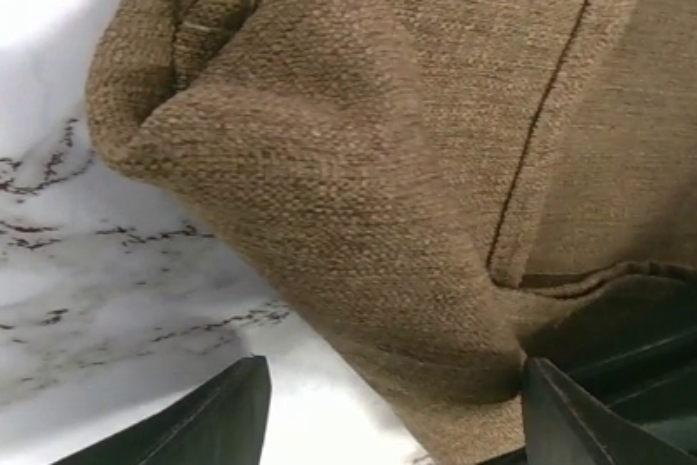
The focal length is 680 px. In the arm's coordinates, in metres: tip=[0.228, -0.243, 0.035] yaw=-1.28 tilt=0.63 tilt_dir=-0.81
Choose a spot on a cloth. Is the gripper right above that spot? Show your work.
Cloth: pixel (477, 103)
Where the gripper would land: (393, 375)
Error right in the picture ≈ 0.036 m
Error up in the picture ≈ 0.049 m
Picture right, in the arm's axes = (cos(yaw), sin(yaw)) = (cos(-1.28), sin(-1.28)) = (0.287, -0.958)
Picture up, in the arm's axes = (-sin(yaw), cos(yaw)) = (0.958, 0.287)
Move = error right · picture right + error up · picture up = 0.036 · (0.287, -0.958) + 0.049 · (0.958, 0.287) = (0.057, -0.020) m
Target = tip + move = (0.228, -0.243) + (0.057, -0.020) = (0.285, -0.263) m
Distance to move = √(0.057² + (-0.020)²) = 0.060 m
Lined up (within 0.02 m)? 0.060 ≥ 0.02, so no
